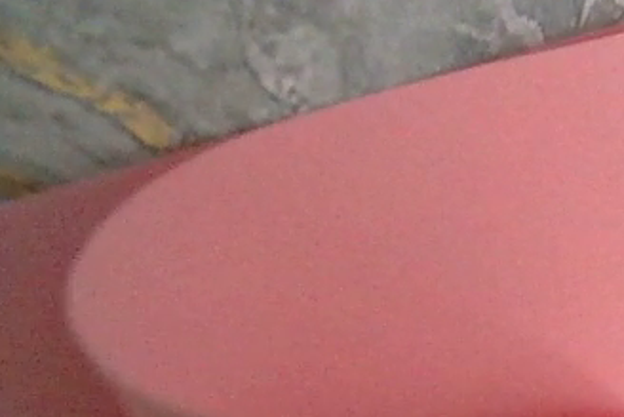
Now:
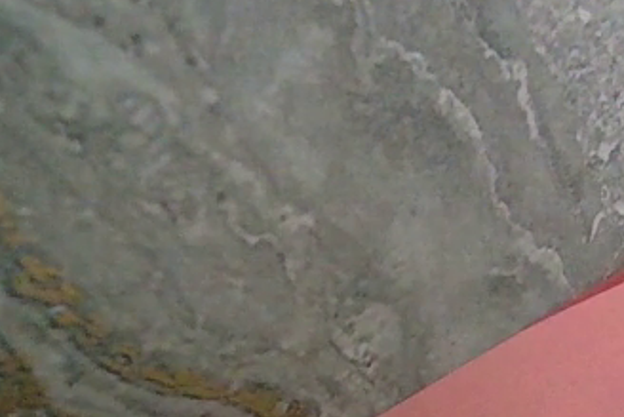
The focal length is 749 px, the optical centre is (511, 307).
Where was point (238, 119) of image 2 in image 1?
out of view
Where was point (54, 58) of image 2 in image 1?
out of view
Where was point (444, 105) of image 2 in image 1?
out of view
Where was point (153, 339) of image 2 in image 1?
out of view
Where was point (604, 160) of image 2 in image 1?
out of view
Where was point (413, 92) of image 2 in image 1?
out of view
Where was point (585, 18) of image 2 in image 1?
out of view
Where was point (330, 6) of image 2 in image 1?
out of view
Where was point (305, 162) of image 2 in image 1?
out of view
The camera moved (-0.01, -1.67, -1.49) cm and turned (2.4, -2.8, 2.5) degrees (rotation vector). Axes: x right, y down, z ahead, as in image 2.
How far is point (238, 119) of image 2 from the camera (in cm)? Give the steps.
Same point in image 1: out of view, so can't triangulate
Depth by eye ≈ 5.6 cm
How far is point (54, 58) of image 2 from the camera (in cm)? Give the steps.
Same point in image 1: out of view, so can't triangulate
Depth by eye ≈ 4.7 cm
